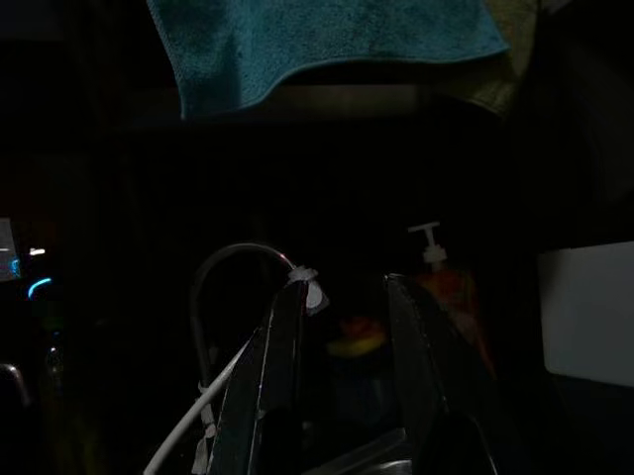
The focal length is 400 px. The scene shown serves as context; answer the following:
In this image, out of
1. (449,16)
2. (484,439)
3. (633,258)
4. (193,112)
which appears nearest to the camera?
(484,439)

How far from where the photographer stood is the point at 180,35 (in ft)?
0.979

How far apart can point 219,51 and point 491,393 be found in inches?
12.52

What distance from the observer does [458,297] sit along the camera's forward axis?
581 mm

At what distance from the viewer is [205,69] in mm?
307

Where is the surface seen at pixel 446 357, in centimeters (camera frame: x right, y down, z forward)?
(2.4, 2.4, 7.5)

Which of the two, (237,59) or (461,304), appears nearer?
(237,59)

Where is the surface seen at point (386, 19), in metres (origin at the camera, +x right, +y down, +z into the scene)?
(0.063, -0.189, 0.363)

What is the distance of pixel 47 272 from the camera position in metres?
0.530

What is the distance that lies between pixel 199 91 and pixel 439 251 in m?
0.433

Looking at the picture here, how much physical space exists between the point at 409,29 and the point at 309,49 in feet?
0.394

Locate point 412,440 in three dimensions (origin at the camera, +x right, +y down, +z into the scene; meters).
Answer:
(0.019, 0.042, 0.078)

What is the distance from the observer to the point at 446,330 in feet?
0.268

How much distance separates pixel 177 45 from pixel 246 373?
0.288 meters

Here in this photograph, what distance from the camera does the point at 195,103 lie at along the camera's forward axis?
0.991 ft

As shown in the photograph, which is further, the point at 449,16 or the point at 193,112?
the point at 449,16

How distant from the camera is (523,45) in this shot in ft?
1.467

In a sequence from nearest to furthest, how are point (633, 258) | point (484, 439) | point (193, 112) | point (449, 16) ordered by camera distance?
point (484, 439) → point (193, 112) → point (449, 16) → point (633, 258)

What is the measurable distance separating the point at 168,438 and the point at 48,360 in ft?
0.576

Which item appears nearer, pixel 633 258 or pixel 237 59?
pixel 237 59

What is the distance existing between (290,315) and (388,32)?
1.132 feet

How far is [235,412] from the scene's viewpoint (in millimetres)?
68

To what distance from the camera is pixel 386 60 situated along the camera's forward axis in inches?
14.11
